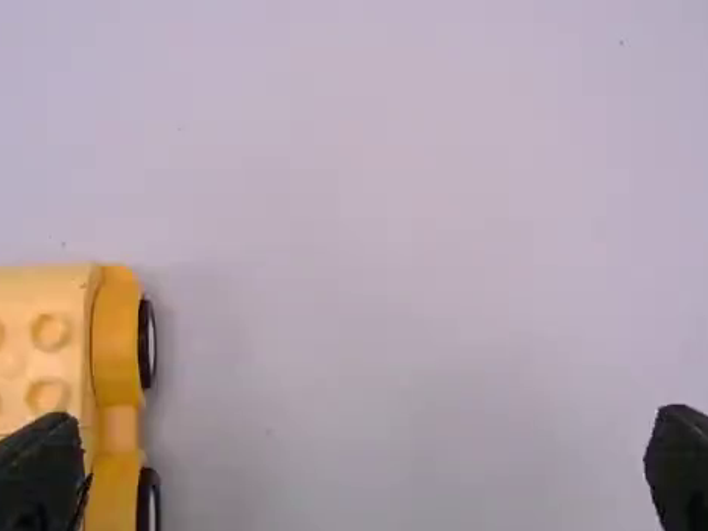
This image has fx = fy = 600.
The left/right gap between the gripper fingers and the yellow car near (17, 346) measures 0.087 m left.
Looking down the gripper's axis, the fingertips are behind the yellow car near (17, 346) by 0.048 m.
